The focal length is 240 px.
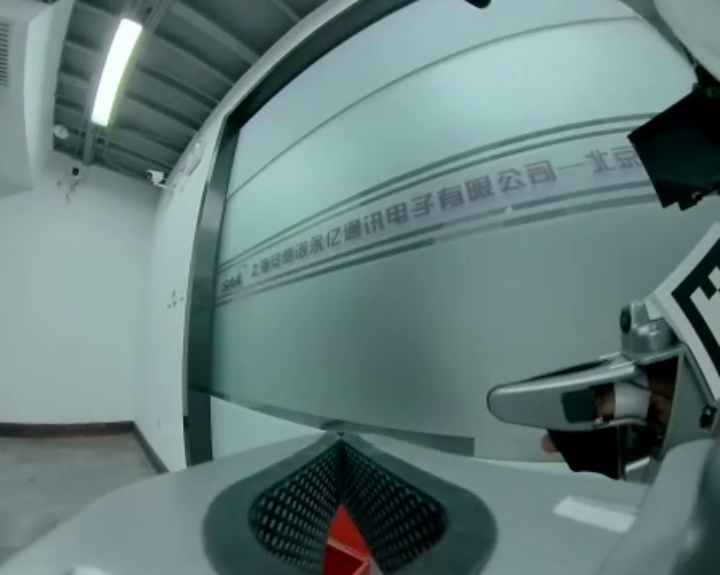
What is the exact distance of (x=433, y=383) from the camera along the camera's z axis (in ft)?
1.614

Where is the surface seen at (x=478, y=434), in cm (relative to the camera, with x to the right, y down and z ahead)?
(24.6, 29.1, 41.8)

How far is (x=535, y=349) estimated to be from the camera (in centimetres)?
40.2

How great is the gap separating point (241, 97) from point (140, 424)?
10.520 ft

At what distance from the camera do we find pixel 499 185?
49.9 cm

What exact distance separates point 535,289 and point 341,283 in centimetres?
47.0

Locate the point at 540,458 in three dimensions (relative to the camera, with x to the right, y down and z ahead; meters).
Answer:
(0.356, 0.314, 0.343)

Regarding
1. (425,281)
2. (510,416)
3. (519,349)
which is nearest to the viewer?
(510,416)

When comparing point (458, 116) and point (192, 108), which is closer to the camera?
point (458, 116)

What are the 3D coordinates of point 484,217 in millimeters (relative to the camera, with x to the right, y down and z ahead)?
(273, -156, 504)

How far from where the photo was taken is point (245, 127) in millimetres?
1397

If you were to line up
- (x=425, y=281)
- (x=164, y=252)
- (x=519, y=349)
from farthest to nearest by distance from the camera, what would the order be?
(x=164, y=252) → (x=425, y=281) → (x=519, y=349)

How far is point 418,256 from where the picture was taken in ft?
1.866

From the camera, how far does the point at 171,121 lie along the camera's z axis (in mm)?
2006

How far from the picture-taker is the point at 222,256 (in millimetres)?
1146

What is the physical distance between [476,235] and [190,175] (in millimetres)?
2329

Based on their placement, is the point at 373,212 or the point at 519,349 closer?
the point at 519,349

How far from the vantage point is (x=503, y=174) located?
1.627ft

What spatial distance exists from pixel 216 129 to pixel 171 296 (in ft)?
4.823

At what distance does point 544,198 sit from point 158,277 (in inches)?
102.84

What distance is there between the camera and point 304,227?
0.815 m

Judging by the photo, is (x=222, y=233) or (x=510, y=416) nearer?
(x=510, y=416)

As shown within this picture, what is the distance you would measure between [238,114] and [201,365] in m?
1.722
